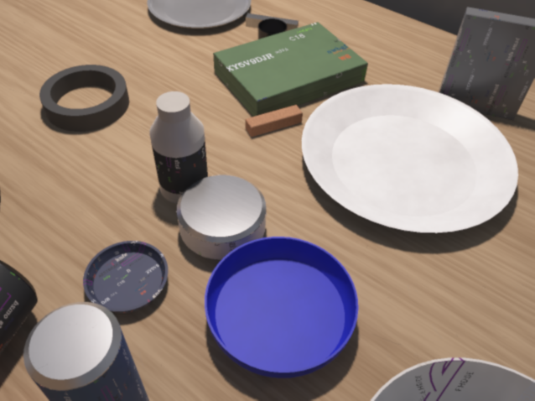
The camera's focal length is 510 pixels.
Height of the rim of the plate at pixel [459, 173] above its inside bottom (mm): 20
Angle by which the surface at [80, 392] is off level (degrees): 90
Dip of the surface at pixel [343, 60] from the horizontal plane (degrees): 0
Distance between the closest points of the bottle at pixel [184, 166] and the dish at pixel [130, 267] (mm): 63
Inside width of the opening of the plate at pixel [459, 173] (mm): 230
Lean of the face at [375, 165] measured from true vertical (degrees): 90
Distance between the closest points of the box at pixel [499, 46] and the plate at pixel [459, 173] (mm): 7
